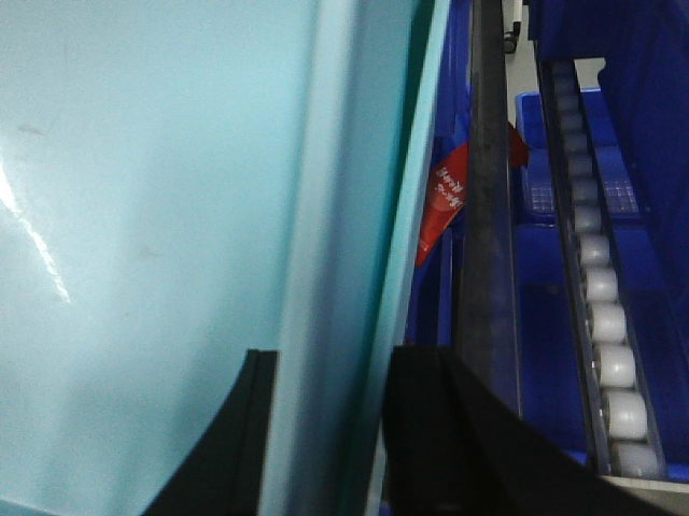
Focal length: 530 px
the spot at (475,470) distance from lens ... 7.9 cm
the spot at (488,187) z-depth ... 44.2 cm
the spot at (44,463) depth from viewpoint ... 17.5 cm
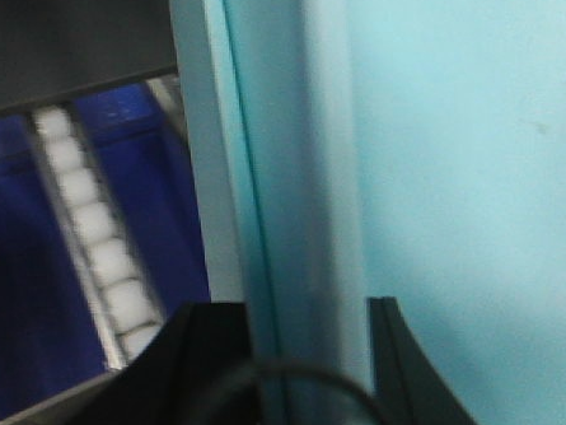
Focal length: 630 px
the spot at (419,8) distance from lens ... 15.5 cm
the spot at (440,396) z-depth ... 8.1 cm
the spot at (562,59) depth from viewpoint ... 18.3 cm
